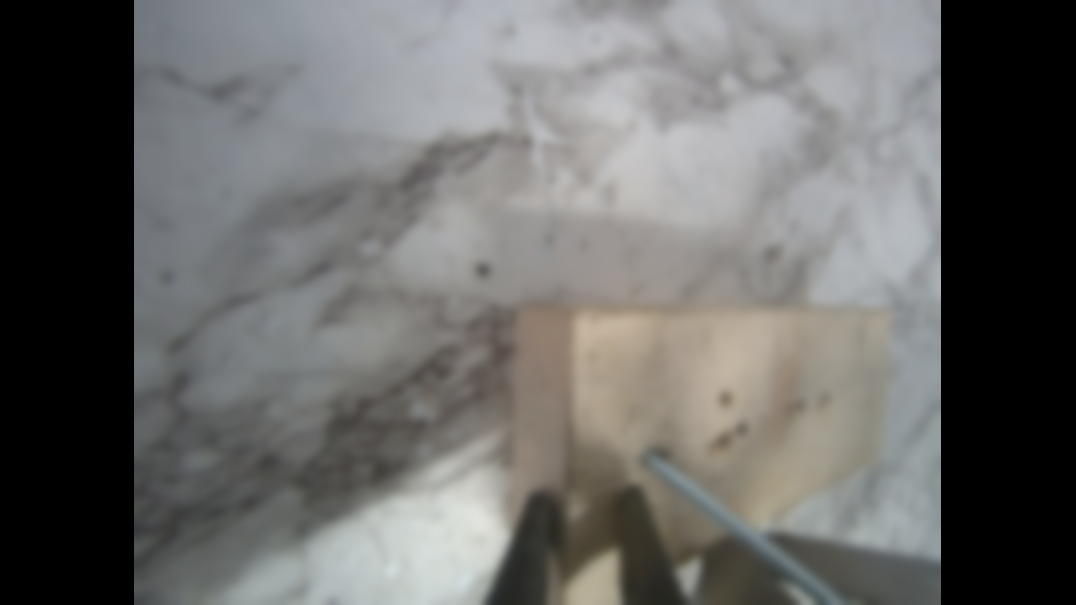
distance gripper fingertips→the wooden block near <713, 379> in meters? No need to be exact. 0.05 m
